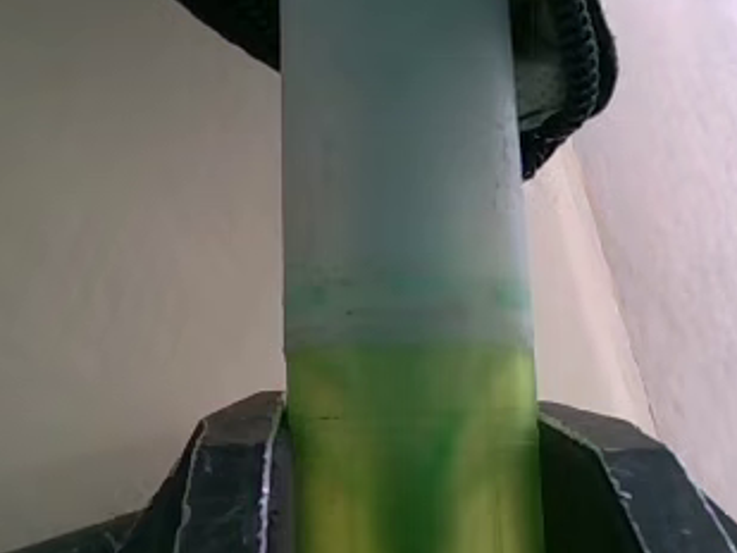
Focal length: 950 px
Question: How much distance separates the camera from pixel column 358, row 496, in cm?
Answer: 8.3

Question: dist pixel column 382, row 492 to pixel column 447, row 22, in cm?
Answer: 4.5

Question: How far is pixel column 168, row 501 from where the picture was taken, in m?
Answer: 0.072

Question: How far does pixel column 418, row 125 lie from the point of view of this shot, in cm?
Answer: 8.9

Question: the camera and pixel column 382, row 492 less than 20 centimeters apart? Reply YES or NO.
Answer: YES

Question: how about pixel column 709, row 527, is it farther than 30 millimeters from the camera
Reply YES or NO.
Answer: YES

